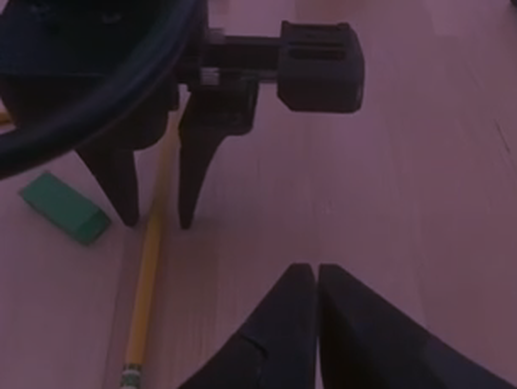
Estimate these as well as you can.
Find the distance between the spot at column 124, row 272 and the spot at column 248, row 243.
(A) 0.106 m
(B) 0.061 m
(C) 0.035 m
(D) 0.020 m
(B)
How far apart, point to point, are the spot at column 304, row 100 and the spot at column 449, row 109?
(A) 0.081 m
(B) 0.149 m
(B)
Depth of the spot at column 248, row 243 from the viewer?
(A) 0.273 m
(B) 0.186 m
(A)
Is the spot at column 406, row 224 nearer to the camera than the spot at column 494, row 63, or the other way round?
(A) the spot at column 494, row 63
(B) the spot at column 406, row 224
(B)
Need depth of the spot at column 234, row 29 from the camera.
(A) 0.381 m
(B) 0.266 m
(A)
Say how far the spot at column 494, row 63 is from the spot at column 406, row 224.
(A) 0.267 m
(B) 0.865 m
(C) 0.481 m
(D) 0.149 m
(D)
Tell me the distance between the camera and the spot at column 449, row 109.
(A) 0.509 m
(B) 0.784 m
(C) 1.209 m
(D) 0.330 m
(D)
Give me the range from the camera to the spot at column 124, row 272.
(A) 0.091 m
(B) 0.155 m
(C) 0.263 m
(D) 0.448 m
(C)
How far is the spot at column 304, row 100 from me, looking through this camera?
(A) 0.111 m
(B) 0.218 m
(B)
